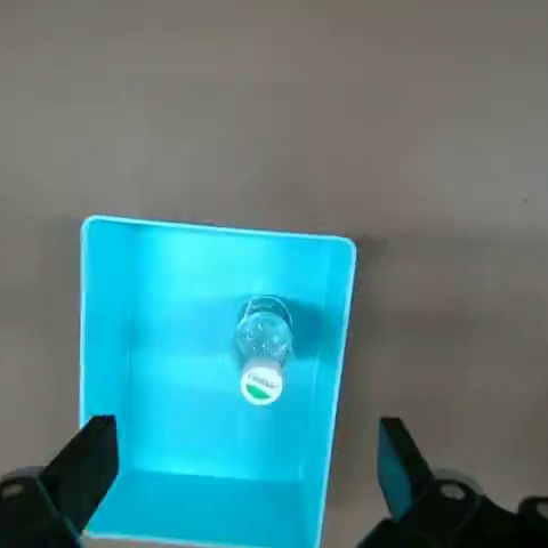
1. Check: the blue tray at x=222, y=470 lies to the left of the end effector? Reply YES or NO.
YES.
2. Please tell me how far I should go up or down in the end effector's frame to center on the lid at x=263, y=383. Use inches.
down 1.8
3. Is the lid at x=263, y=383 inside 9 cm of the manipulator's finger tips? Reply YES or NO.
NO.
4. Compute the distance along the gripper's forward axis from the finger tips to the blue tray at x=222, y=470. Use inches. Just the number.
13.7
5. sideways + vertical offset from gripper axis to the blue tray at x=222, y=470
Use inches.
left 2.4, down 8.8
